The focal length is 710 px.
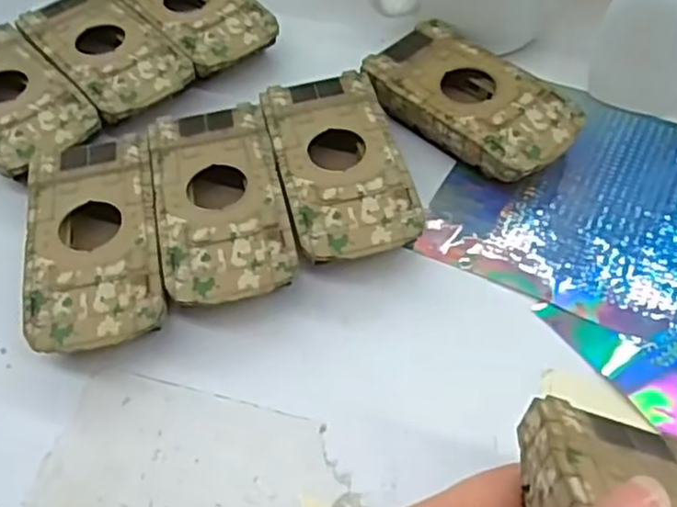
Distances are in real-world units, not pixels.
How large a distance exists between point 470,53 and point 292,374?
0.569 feet

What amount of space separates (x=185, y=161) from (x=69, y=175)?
48mm

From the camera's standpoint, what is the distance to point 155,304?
0.26 metres

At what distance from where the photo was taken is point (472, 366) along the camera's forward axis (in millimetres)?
261

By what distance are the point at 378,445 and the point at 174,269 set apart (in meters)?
0.10

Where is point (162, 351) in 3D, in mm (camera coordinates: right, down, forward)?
(-66, 37, 268)

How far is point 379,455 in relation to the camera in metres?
0.24

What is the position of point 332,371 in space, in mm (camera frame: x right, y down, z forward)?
(-2, 43, 261)

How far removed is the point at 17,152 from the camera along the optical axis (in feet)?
1.02

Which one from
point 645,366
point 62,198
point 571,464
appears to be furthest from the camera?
point 62,198

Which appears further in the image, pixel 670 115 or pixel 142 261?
pixel 670 115

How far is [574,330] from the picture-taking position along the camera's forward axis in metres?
0.27

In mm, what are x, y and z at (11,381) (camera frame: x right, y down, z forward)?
(-122, 48, 268)

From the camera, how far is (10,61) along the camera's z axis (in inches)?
13.52

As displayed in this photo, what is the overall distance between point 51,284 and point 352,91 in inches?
5.92

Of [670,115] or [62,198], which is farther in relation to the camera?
[670,115]

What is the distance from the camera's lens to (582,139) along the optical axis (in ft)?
1.06

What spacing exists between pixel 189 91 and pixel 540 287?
19.2 centimetres

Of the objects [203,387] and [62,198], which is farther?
[62,198]

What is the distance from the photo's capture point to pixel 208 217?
0.28m

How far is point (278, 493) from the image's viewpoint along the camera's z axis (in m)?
0.24

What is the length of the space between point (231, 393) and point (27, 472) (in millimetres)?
74

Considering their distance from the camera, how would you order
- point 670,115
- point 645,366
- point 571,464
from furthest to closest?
point 670,115
point 645,366
point 571,464
